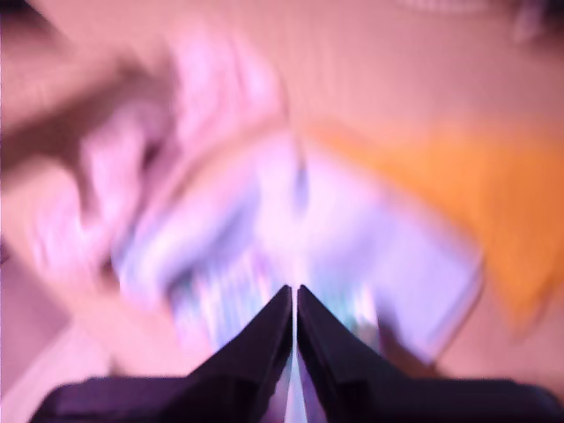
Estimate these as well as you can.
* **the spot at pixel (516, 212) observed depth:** 21.9 centimetres.
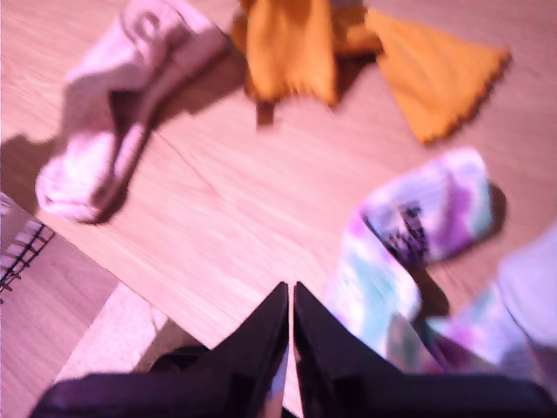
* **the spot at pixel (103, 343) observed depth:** 111.5 centimetres.
